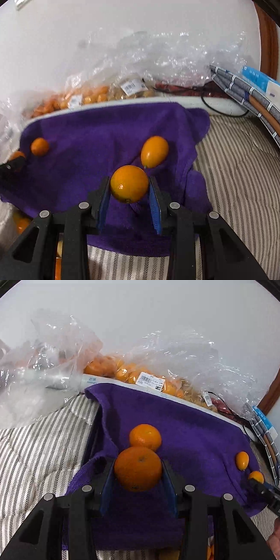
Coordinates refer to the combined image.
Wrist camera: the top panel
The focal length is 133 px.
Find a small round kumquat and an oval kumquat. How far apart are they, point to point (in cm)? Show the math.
Small round kumquat: at (129, 186), depth ≈ 9.9 cm
Oval kumquat: at (154, 152), depth ≈ 15.3 cm
Offset in the image plane ≈ 3.8 cm
Depth offset = 15.3 − 9.9 = 5.4 cm
Straight-line distance = √(offset in the image plane² + depth offset²) = √(3.8² + 5.4²) = 6.6 cm
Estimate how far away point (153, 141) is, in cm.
16.0
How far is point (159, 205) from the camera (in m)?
0.08
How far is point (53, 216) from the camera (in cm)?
6.6
